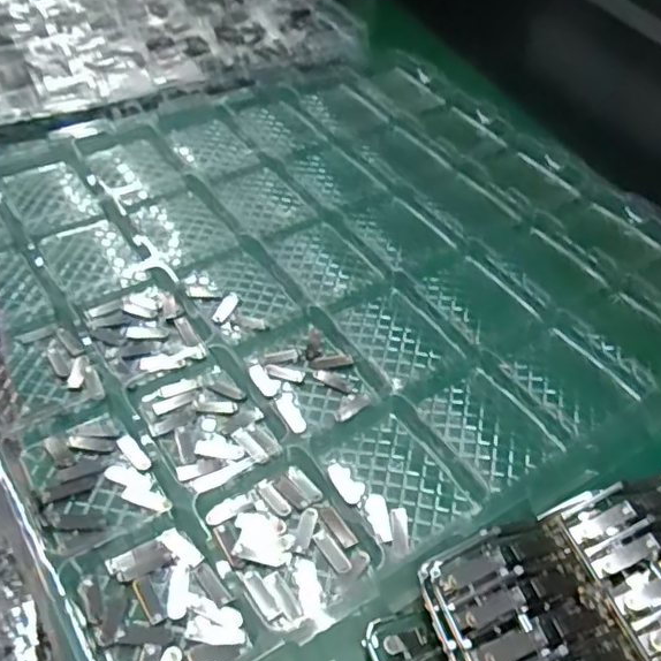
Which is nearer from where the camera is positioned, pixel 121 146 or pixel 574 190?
pixel 574 190

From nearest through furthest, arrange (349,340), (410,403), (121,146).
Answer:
(410,403), (349,340), (121,146)

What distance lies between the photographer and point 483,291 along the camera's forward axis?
48.5 centimetres

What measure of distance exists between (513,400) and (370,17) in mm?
740

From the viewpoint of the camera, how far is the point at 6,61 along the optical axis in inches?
27.50

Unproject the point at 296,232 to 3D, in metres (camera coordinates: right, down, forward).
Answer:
(-0.025, -0.076, 0.537)

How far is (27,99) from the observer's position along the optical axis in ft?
2.054

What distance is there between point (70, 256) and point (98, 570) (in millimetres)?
269

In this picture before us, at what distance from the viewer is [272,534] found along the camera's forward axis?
0.343 m

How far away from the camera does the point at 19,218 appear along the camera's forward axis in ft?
1.771

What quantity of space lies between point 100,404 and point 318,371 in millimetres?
136

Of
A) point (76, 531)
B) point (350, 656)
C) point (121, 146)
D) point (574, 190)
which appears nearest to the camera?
point (350, 656)

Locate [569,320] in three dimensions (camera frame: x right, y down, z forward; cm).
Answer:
(16.8, -0.6, 44.8)

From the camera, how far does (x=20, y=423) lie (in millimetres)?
396

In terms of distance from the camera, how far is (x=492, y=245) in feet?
1.702

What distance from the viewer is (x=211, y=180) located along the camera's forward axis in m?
0.590

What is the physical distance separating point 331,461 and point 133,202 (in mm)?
301

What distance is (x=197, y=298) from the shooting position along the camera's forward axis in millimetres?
482

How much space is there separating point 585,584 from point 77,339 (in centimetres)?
35.1

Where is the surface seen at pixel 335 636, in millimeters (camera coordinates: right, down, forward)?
(2, 145, 292)

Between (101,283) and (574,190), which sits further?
(574,190)

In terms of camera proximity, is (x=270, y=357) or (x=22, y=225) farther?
(x=22, y=225)

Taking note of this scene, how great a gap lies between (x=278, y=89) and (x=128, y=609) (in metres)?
0.522
